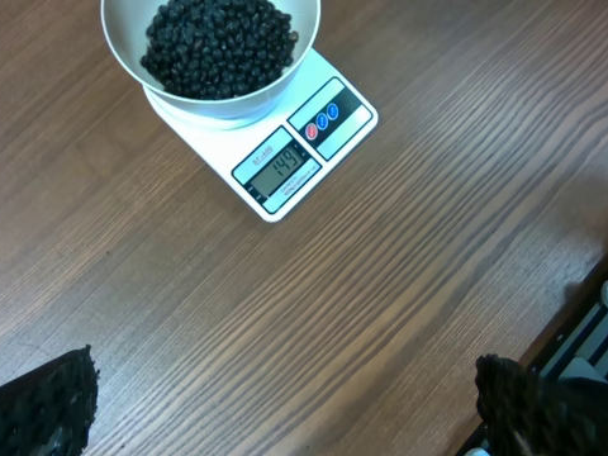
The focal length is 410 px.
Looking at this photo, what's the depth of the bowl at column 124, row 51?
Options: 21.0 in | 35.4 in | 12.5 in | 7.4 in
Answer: 12.5 in
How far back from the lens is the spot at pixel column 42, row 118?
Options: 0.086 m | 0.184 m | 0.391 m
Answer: 0.391 m
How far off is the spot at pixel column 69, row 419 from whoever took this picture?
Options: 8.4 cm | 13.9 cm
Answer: 8.4 cm
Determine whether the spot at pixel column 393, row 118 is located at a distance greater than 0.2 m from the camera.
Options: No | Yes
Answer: Yes
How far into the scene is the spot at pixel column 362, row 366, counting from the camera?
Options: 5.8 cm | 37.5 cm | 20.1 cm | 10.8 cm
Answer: 37.5 cm
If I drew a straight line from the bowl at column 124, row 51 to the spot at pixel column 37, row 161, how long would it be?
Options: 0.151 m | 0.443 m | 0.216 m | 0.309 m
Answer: 0.151 m
